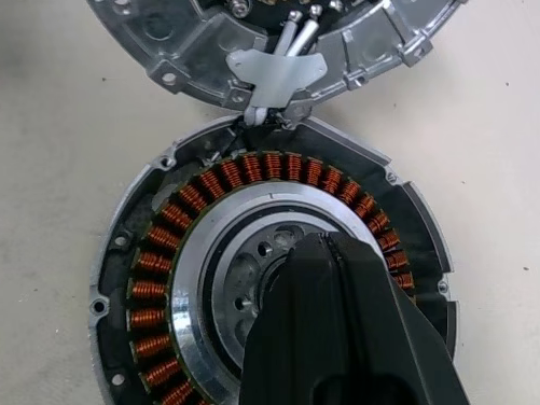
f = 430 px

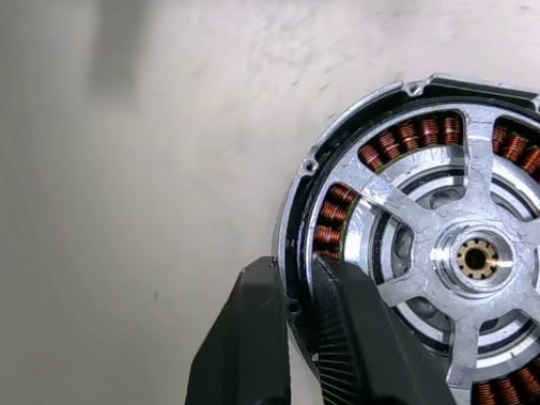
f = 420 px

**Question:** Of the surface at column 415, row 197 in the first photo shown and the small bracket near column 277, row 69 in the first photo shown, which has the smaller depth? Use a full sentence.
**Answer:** Weighing the surface at column 415, row 197 in the first photo shown against the small bracket near column 277, row 69 in the first photo shown for camera distance, the nearer is the small bracket near column 277, row 69 in the first photo shown.

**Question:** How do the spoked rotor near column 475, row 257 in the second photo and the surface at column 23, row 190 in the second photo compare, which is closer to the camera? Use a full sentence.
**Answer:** The nearer to the camera, of the spoked rotor near column 475, row 257 in the second photo and the surface at column 23, row 190 in the second photo, is the spoked rotor near column 475, row 257 in the second photo.

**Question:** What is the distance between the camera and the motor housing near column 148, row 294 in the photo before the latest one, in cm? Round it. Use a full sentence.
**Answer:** The motor housing near column 148, row 294 in the photo before the latest one is at a depth of 9cm.

